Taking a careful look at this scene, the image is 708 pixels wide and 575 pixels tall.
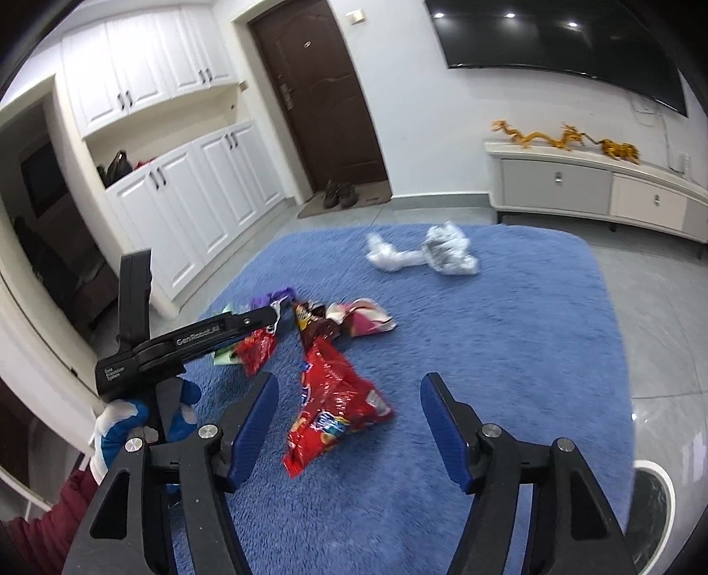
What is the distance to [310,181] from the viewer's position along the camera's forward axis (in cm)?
237.3

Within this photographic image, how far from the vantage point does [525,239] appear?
1.027 ft

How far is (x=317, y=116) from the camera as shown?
6.158ft

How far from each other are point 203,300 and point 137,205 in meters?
0.748

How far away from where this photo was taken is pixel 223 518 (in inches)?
1.76

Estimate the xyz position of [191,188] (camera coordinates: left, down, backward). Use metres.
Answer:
(1.058, -0.802, -1.475)

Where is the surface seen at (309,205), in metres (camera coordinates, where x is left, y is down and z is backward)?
(0.345, -0.890, -2.216)

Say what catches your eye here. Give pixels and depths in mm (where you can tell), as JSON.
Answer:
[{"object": "pink wrapper", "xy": [367, 321], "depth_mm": 261}, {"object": "red snack bag", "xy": [332, 412], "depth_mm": 173}, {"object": "low TV cabinet", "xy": [598, 190]}]

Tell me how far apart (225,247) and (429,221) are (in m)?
1.407

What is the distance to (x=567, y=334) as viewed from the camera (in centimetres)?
19.7

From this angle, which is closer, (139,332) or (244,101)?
(139,332)

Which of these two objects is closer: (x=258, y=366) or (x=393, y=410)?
(x=393, y=410)

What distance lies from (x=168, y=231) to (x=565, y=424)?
188.0 centimetres

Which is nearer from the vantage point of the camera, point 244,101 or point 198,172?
point 198,172

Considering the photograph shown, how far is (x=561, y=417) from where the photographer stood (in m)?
0.149

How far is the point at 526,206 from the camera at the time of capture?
100.2 centimetres

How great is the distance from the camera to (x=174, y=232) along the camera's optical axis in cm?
142.1
